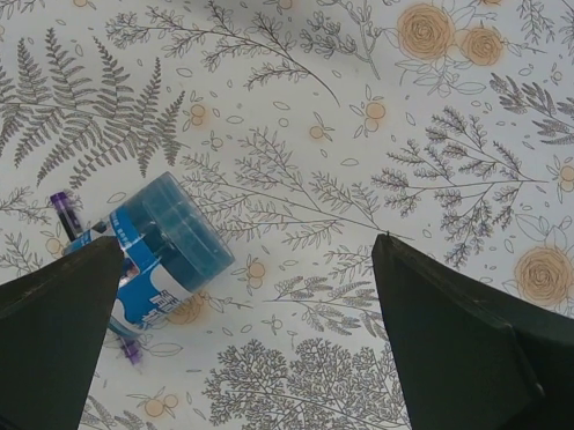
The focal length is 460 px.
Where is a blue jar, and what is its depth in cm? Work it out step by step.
Location: (174, 249)
Edge pixels: (112, 212), (180, 302)
Apparent span = √((180 − 112)² + (302 − 212)²) = 113 px
Real span ≈ 5.9 cm
Depth = focal length × real span / apparent span = 460 × 5.9 / 113 = 24.0 cm
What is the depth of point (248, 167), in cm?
29.5
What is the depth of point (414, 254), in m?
0.121
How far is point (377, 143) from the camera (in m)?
0.300
